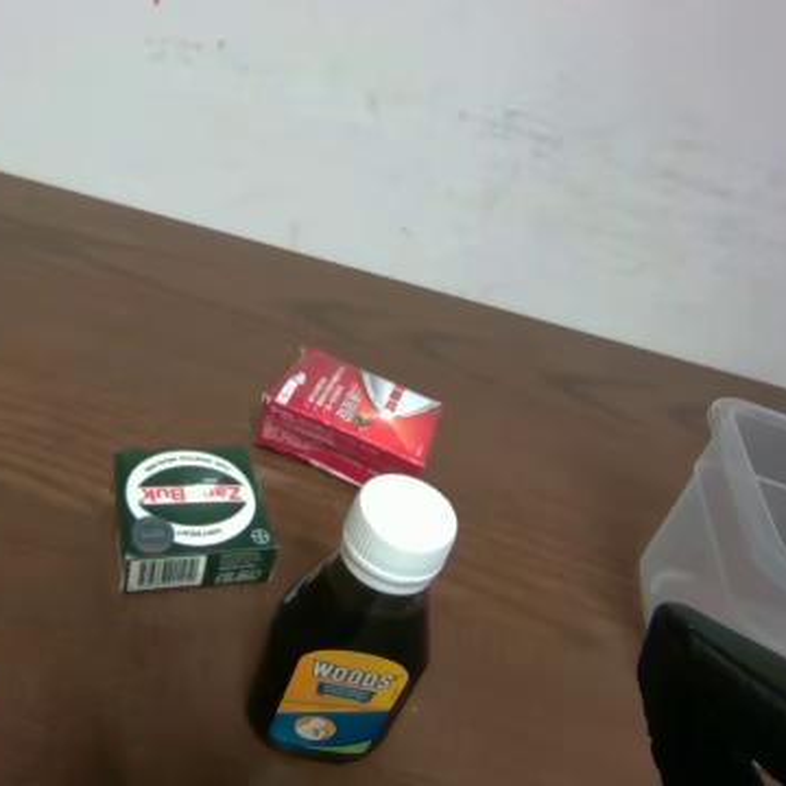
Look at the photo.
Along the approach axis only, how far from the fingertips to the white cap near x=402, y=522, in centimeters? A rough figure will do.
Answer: About 9 cm.
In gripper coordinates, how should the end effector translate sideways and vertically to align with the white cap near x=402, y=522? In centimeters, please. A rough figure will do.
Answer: The alignment correction needed for the white cap near x=402, y=522 in gripper coordinates is 3 cm to the right and 5 cm down.
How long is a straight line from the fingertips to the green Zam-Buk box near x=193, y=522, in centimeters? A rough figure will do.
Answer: Something like 20 cm.
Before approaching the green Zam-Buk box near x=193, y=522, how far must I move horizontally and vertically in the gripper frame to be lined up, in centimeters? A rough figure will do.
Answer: It's 4 cm to the left and 10 cm down in the gripper's frame.
